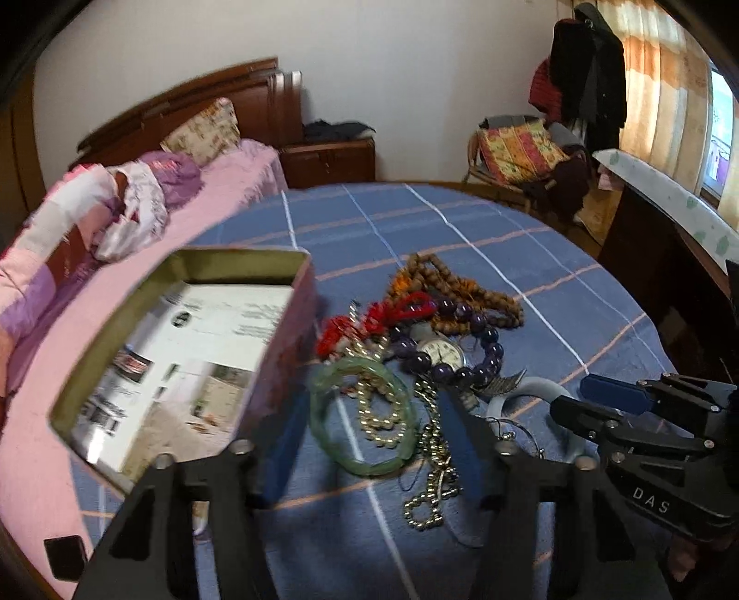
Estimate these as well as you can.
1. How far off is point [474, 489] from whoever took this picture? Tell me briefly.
Maybe 6.7 cm.
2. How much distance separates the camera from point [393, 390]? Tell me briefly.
15.0 cm or so.
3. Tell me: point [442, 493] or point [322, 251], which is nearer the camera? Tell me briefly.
Point [442, 493], it seems.
